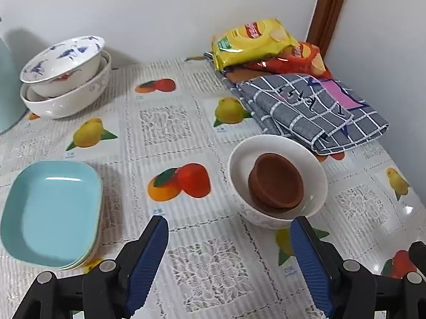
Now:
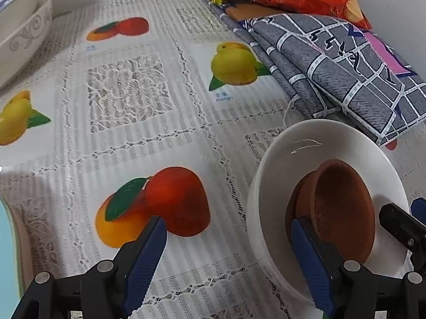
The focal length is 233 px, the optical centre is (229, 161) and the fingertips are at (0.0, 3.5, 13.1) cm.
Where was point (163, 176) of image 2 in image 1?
[187, 167]
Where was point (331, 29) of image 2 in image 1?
[294, 84]
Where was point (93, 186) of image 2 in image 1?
[146, 171]
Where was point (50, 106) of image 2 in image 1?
[116, 129]
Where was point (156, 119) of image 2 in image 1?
[183, 141]
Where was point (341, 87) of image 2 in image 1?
[288, 119]
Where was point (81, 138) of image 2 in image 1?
[138, 148]
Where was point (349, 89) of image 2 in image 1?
[293, 120]
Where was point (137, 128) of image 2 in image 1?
[172, 144]
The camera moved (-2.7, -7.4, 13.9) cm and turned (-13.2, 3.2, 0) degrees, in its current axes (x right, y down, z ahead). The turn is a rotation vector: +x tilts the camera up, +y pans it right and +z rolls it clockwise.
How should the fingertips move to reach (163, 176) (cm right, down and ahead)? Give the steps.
Match in image 1: (187, 167)
Lens distortion: small
With the camera's turn undone = (187, 167) rotated by (13.2, -3.2, 0) degrees = (172, 112)
Parallax in y = 112 − 176 = -64 px
Pixels from centre = 112 − 161 = -49 px
Depth = (focal length × move down − pixels from centre × move ahead) / parallax = (233 × (-7.4) − (-49) × 13.9) / (-64) = (-1724.2 − (-681.1)) / (-64) = -1043.1 / (-64) = 16.3 cm
Right of the camera = (x − centre x) × depth / focal length = (163 − 229) × 16.3 / 233 = -4.6 cm
Down from the camera = (y − centre y) × depth / focal length = (176 − 161) × 16.3 / 233 = 1.0 cm
Offset = (right, down, depth) − fingertips = (-4.6, 1.0, 16.3) − (0.0, 3.5, 13.1) = (-4.6, -2.5, 3.2) cm
Between the fingers? no
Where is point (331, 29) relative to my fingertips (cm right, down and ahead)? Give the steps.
Match in image 1: (294, 84)
Lens distortion: too large to triangulate
Depth ≈ 23.9 cm
Right of the camera ≈ 13.1 cm
Down from the camera ≈ -16.7 cm
Offset = (right, down, depth) − fingertips = (13.1, -16.7, 23.9) − (0.0, 3.5, 13.1) = (13.1, -20.2, 10.8) cm
Between the fingers? no
